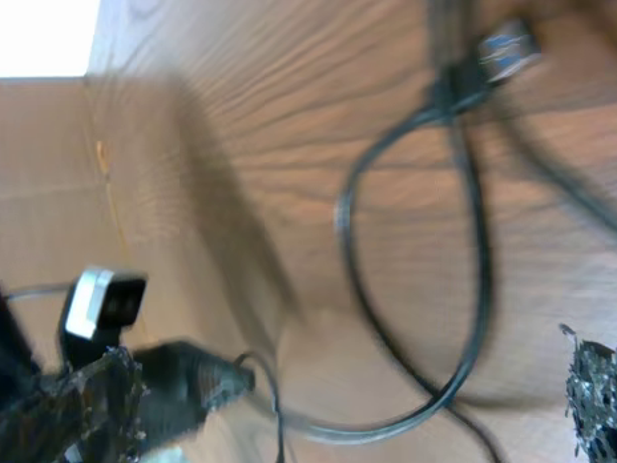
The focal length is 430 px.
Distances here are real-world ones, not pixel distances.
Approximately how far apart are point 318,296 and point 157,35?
31.3 centimetres

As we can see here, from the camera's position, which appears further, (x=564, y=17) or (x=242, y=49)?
(x=242, y=49)

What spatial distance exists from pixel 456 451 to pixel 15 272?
35.96 inches

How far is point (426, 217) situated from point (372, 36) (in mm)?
75

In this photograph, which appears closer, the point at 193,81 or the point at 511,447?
the point at 511,447

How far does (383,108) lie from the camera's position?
0.571ft

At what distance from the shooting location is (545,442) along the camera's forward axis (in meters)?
0.140

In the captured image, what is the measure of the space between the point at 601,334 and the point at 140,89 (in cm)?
53.1

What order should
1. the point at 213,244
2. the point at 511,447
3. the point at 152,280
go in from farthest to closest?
the point at 152,280
the point at 213,244
the point at 511,447

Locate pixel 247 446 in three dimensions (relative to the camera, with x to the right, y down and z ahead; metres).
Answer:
(-0.064, 0.230, 0.469)

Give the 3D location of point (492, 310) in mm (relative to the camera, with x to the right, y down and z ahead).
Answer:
(66, 28, 148)

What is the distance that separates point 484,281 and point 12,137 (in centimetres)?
96.4

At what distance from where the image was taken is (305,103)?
22.4 cm

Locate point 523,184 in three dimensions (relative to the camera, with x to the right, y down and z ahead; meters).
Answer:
(0.066, -0.015, 0.127)

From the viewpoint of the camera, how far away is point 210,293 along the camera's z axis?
457 millimetres

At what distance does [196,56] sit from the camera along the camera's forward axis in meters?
0.344

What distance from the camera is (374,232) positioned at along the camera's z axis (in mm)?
197

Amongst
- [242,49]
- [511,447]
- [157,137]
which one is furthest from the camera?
[157,137]

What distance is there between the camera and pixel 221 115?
0.325m

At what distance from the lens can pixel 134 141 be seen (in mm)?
620

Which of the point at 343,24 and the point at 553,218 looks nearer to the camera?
the point at 553,218

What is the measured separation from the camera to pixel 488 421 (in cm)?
16.1

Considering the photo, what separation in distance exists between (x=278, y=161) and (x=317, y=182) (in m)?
0.043
